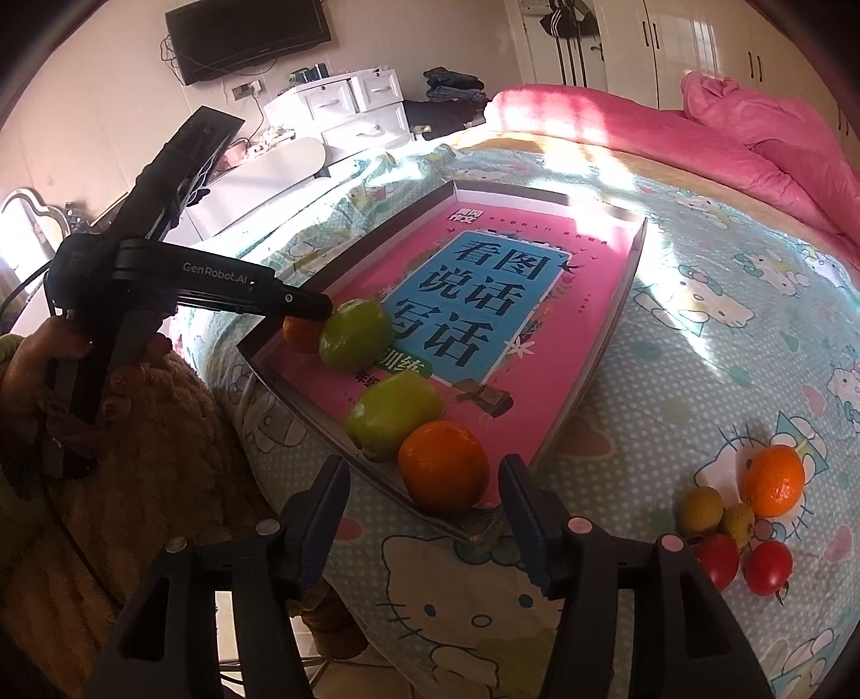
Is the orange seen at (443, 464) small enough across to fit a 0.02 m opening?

no

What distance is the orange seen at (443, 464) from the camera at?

0.123 m

